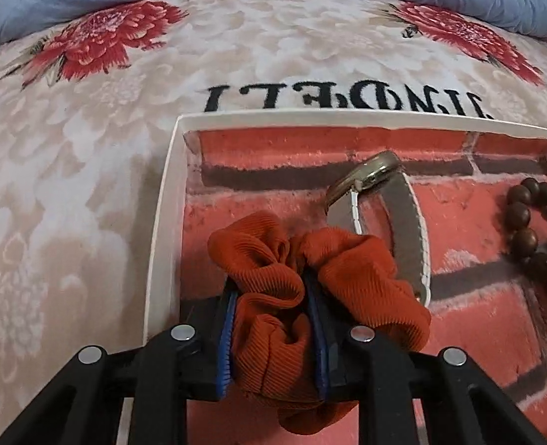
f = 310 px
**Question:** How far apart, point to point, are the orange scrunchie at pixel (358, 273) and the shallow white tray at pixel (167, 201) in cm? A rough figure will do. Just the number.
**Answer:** 9

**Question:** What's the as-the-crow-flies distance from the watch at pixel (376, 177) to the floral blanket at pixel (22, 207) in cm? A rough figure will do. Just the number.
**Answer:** 23

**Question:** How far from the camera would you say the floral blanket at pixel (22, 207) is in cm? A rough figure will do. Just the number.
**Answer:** 16

